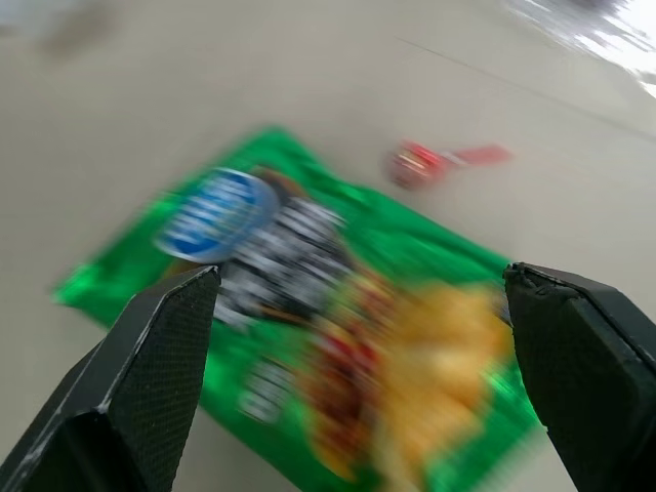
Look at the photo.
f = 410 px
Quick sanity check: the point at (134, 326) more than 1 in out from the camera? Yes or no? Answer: Yes.
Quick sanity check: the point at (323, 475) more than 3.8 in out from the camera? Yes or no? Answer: Yes.
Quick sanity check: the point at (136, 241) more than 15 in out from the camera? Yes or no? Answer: No.
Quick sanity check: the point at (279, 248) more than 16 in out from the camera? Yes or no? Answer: No.
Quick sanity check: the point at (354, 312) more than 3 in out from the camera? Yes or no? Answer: Yes.
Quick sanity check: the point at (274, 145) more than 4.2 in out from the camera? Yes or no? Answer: Yes.
